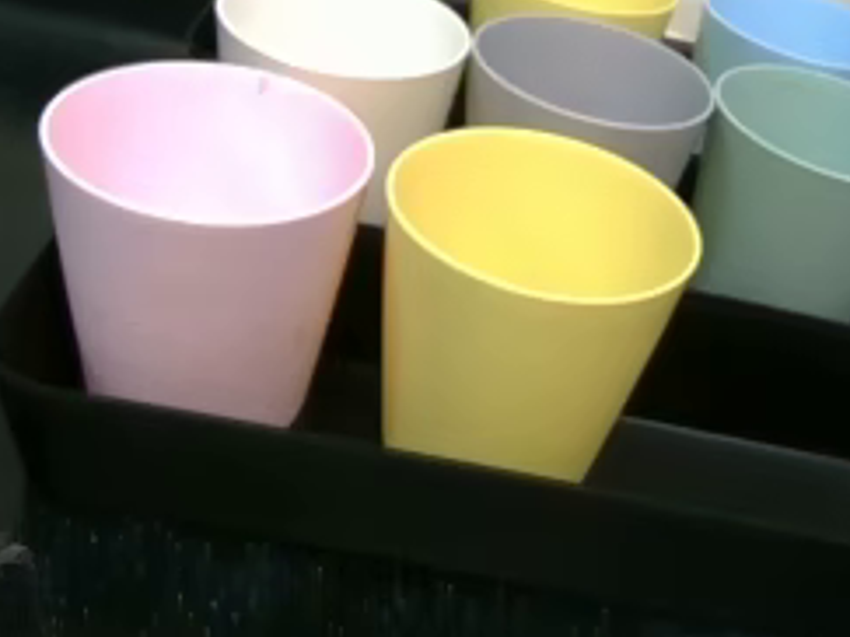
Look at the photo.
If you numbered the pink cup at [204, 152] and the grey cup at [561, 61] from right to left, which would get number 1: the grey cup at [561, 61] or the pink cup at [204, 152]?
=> The grey cup.
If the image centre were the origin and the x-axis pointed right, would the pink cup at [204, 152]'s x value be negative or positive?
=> Negative.
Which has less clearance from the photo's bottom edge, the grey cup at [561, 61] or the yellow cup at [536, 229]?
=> The yellow cup.
